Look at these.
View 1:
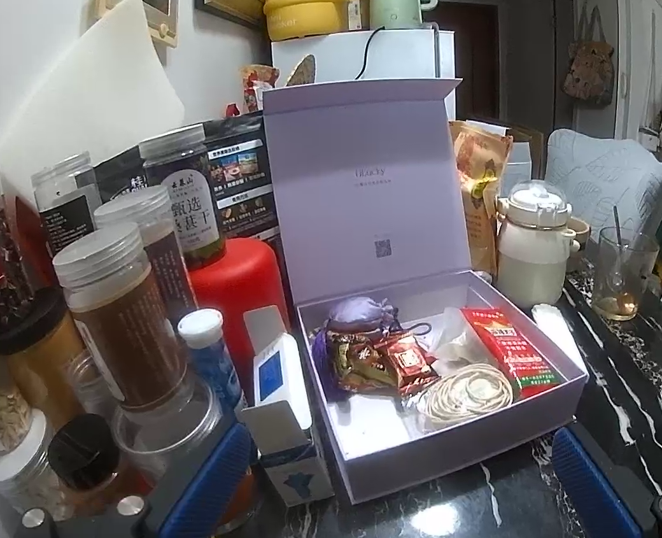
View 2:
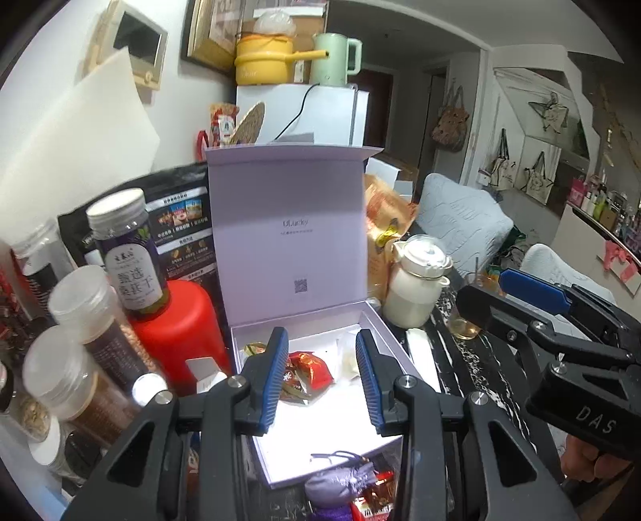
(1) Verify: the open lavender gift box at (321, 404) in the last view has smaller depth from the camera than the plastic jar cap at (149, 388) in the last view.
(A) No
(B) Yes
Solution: A
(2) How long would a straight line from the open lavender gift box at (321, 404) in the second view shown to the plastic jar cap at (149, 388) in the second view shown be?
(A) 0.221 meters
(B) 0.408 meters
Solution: A
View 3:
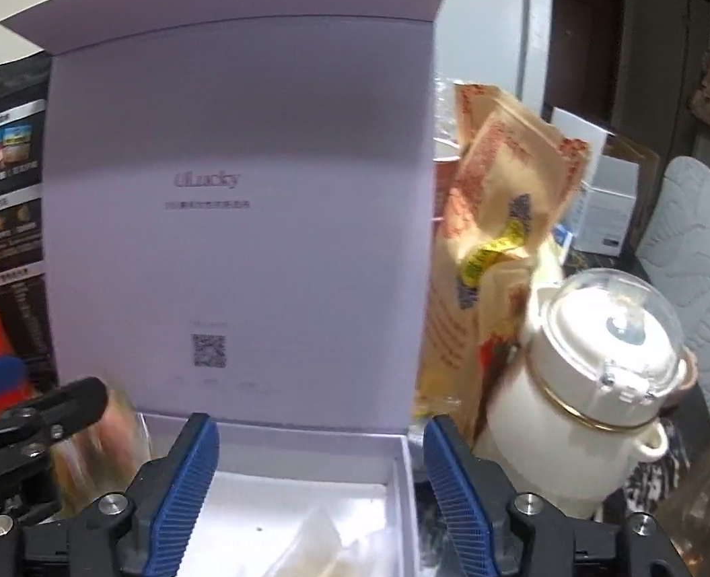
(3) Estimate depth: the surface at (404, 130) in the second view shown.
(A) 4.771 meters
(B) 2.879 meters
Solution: B
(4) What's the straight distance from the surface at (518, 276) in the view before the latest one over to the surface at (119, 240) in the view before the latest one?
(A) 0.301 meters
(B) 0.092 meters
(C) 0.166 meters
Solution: A
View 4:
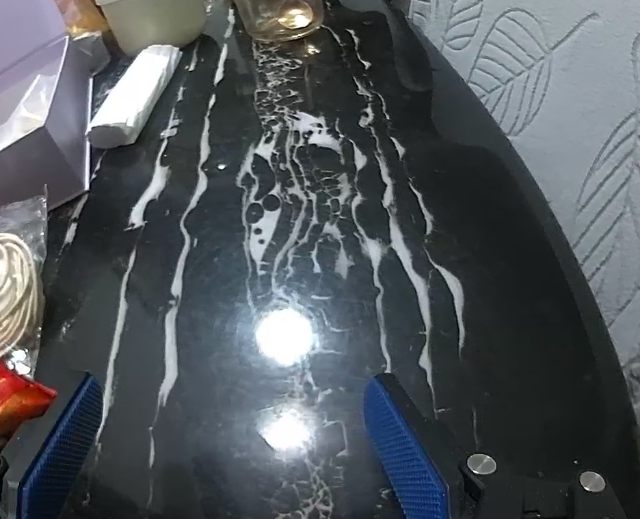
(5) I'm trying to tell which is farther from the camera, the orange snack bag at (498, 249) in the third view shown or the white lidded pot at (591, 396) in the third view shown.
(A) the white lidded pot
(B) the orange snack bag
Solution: B
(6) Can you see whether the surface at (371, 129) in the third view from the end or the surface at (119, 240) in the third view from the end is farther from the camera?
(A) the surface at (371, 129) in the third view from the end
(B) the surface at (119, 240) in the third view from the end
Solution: A
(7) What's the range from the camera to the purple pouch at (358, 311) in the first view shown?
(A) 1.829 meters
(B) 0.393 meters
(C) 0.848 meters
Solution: B
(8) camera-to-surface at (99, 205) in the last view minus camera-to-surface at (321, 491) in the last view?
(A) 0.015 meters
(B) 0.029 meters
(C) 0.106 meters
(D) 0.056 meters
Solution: C
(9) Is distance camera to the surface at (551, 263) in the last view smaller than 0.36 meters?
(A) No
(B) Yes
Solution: B
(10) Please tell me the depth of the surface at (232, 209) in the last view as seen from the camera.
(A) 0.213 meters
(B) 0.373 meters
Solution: A
